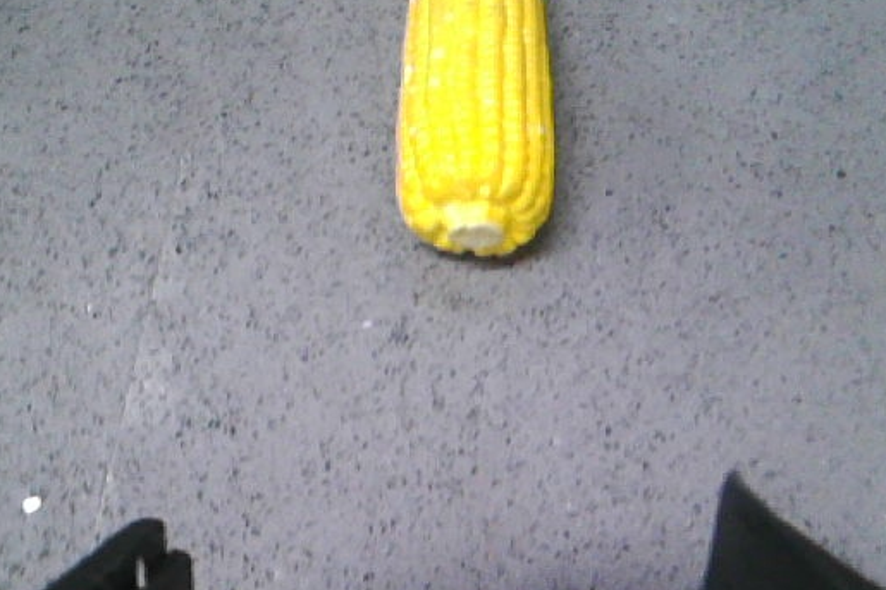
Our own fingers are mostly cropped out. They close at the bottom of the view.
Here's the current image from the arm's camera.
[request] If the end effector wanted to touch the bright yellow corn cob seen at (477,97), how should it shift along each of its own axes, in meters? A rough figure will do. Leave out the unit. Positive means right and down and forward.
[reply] 0.01, -0.05, 0.18
